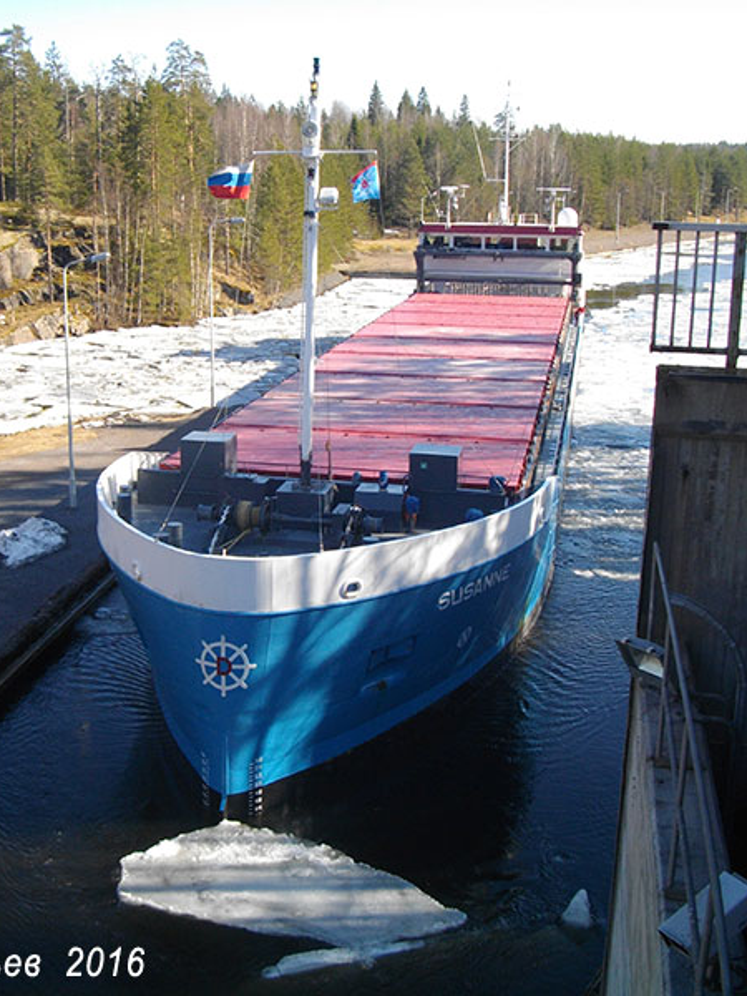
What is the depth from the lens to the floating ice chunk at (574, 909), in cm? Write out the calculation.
Edges: (579, 889), (579, 929)
True size across the view ≈ 34.1 cm
Size in pixels = 929 − 889 = 40 px
Focal length ≈ 1050 px
Distance from the camera = focal length × true size / size in pixels = 1050 × 34.1 / 40 = 895.1 cm
